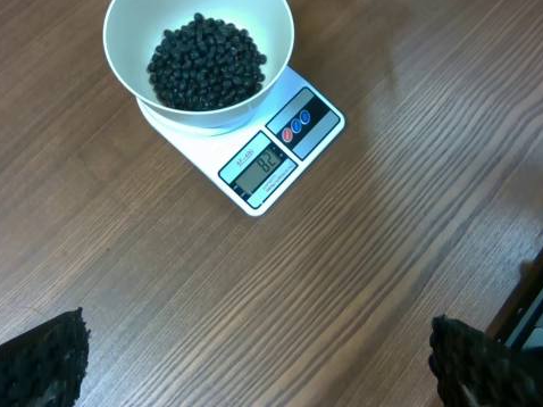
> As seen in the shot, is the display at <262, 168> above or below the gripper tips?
Above
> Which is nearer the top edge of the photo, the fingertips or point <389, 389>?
The fingertips
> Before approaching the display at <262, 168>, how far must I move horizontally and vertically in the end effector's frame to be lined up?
Left by 0.5 centimetres, down by 6.3 centimetres
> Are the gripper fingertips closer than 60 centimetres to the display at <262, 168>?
Yes
